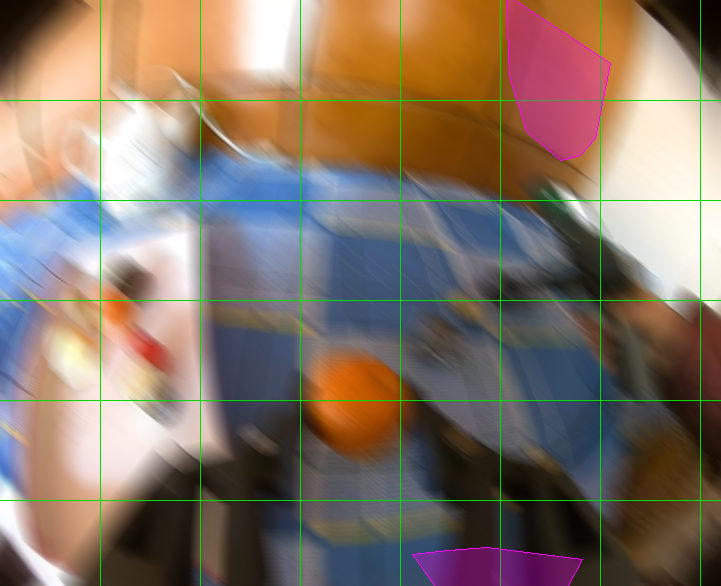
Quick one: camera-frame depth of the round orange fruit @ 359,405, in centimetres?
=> roughly 9.1 centimetres
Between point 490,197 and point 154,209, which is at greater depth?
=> point 490,197
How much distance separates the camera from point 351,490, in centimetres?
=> roughly 14.3 centimetres
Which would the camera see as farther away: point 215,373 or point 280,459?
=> point 215,373
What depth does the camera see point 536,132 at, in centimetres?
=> roughly 42.0 centimetres
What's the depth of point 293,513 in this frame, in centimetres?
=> roughly 12.8 centimetres
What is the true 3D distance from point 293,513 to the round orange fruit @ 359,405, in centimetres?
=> roughly 10.1 centimetres
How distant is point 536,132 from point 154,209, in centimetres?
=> roughly 74.4 centimetres
